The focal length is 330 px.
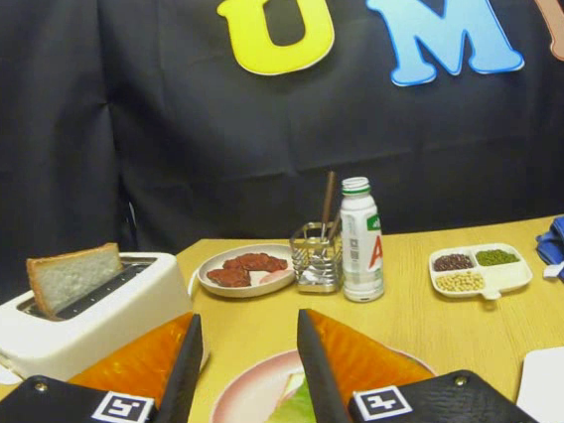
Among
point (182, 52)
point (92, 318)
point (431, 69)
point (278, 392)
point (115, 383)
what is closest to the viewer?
point (115, 383)

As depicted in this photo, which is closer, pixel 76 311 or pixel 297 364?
pixel 76 311

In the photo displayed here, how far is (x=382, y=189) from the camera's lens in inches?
28.59

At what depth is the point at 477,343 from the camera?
0.992ft

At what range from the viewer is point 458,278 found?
0.422 meters

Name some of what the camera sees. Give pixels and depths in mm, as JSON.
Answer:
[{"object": "toaster", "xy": [101, 319], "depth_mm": 203}, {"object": "plate", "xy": [240, 412], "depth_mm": 254}, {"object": "slice", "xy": [72, 275], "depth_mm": 244}]

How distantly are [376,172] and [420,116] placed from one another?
17.9cm

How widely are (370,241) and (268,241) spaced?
1.378 feet

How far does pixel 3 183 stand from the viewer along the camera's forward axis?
1.888ft

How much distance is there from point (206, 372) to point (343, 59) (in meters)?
0.739

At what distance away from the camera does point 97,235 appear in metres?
0.842

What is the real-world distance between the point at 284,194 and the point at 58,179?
61.0 cm

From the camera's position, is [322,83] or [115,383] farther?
[322,83]

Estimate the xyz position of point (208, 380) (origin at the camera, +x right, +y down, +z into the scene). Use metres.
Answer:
(-0.078, 0.226, 0.320)

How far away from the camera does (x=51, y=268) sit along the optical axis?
22.7cm

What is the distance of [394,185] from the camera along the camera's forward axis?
28.23 inches

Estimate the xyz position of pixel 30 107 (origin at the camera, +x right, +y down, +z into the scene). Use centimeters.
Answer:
(-65.8, -30.4, 62.5)

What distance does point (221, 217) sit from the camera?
33.81 inches
